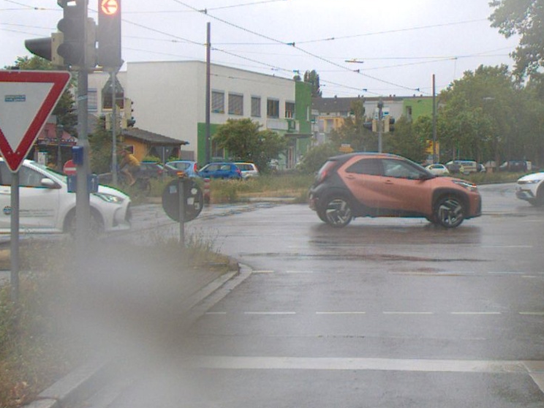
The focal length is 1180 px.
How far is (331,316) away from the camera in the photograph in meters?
11.3

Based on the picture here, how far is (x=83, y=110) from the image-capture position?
8987 mm

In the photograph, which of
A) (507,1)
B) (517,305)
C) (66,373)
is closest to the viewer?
(66,373)

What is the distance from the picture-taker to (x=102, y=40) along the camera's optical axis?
352 inches

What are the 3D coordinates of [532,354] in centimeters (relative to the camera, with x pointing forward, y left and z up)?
(934, -208, -114)

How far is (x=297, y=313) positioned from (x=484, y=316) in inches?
72.1

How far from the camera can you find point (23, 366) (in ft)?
27.6

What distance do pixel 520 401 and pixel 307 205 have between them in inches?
692

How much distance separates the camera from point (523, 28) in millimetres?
54793

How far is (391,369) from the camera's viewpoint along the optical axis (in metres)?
8.57

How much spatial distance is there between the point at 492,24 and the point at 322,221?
121 ft

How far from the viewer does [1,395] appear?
23.0 feet

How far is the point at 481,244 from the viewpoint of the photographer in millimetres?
20724

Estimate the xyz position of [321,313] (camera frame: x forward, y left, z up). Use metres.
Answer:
(11.85, -0.50, -1.04)

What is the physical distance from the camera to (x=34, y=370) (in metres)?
8.01

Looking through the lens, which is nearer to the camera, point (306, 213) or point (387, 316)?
point (387, 316)

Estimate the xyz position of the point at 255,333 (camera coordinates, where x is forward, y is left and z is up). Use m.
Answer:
(10.36, 0.14, -1.08)

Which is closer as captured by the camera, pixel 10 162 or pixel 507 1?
pixel 10 162

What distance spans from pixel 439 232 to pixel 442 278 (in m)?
8.57

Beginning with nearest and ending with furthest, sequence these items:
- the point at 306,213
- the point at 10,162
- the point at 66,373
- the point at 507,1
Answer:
1. the point at 66,373
2. the point at 10,162
3. the point at 306,213
4. the point at 507,1

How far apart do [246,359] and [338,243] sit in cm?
1626

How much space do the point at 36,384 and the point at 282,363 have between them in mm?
2150
